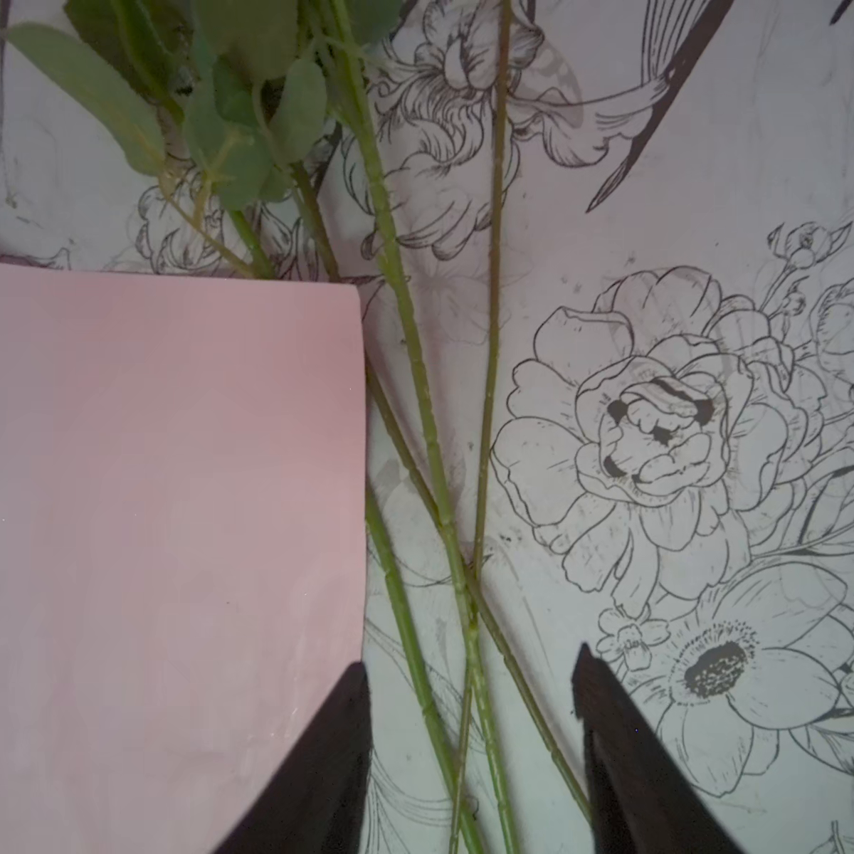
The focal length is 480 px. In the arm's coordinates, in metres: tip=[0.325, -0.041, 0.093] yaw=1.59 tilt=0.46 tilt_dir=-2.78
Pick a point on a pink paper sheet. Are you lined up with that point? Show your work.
Pink paper sheet: pixel (62, 518)
Spot straight below the gripper: (506, 553)
Error right in the picture ≈ -0.185 m
Error up in the picture ≈ 0.007 m
Picture right, in the arm's axes = (cos(yaw), sin(yaw)) = (cos(1.59), sin(1.59)) = (-0.019, 1.000)
Picture up, in the arm's axes = (-sin(yaw), cos(yaw)) = (-1.000, -0.019)
Move = error right × picture right + error up × picture up = -0.185 × (-0.019, 1.000) + 0.007 × (-1.000, -0.019) = (-0.003, -0.185) m
New position = tip + move = (0.325, -0.041) + (-0.003, -0.185) = (0.322, -0.226) m
Distance to move = √((-0.003)² + (-0.185)²) = 0.185 m
Lined up (within 0.02 m)? 0.185 ≥ 0.02, so no
